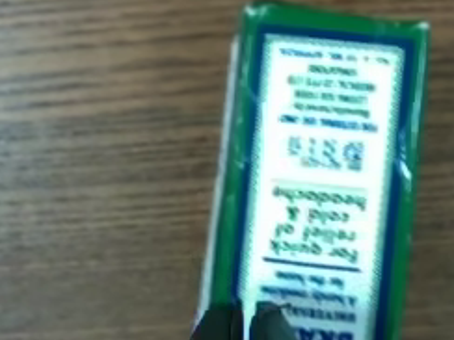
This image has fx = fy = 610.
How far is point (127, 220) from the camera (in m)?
0.131
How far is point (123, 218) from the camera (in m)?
0.131
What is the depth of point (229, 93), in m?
0.130
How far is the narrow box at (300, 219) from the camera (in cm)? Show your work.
Physical span ≈ 3.3 cm
Endpoints: (215, 210), (409, 232)
Span in pixels = √((409 − 215)² + (232 − 210)²) = 195 px
Depth = focal length × physical span ÷ span in pixels = 610 × 3.3 ÷ 195 = 10.3 cm
